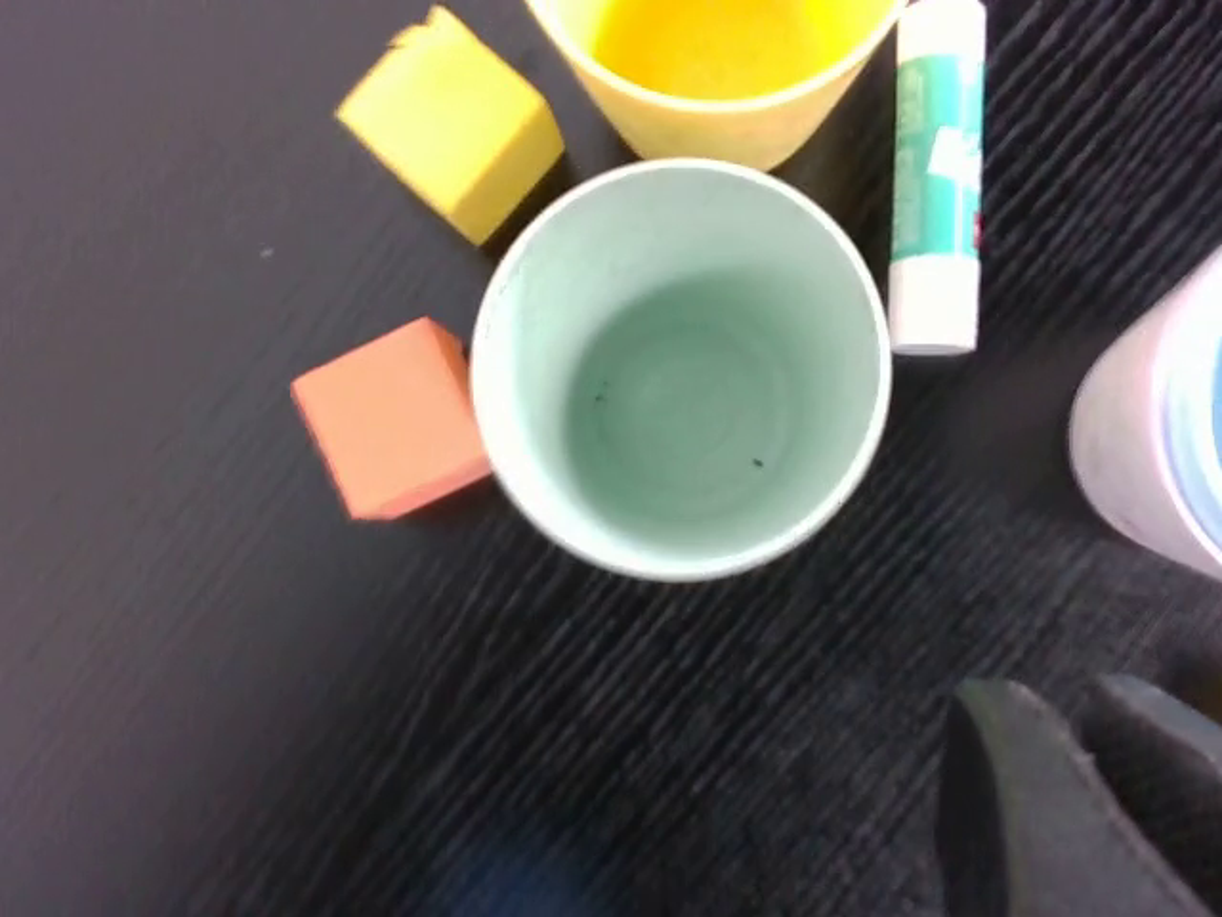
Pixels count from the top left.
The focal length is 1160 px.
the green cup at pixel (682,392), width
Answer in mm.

72 millimeters

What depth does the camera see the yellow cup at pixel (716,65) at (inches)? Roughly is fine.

12 inches

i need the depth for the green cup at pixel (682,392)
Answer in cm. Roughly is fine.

28 centimeters

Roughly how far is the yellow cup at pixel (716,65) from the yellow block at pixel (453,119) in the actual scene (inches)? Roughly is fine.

3 inches

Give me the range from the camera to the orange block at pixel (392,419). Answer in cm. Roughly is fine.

27 centimeters

